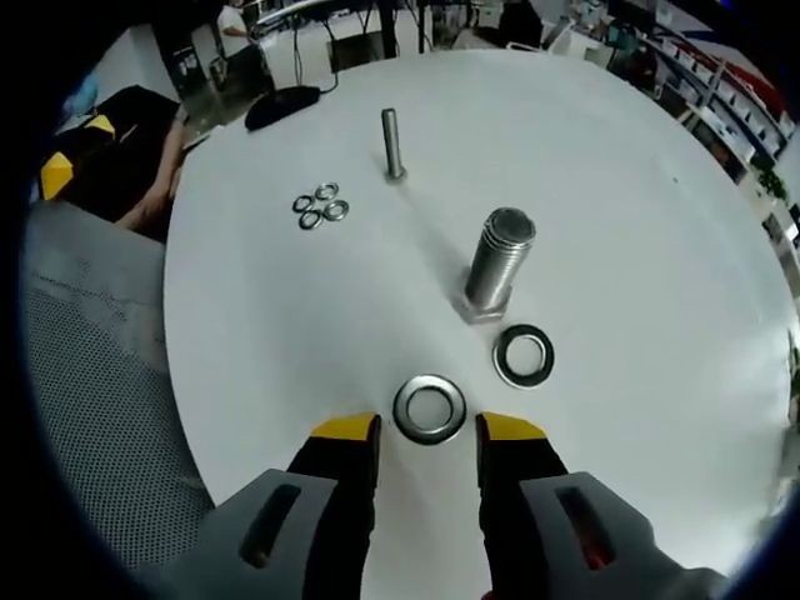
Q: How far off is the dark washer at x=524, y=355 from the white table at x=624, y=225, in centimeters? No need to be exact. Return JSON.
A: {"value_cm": 16}
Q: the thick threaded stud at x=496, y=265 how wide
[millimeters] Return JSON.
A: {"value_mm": 19}
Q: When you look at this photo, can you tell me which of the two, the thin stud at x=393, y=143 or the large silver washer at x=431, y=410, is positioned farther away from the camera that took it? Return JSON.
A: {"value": "thin stud"}
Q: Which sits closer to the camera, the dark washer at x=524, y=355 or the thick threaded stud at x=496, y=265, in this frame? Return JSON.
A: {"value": "thick threaded stud"}
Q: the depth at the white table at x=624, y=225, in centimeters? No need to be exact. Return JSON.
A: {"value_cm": 17}
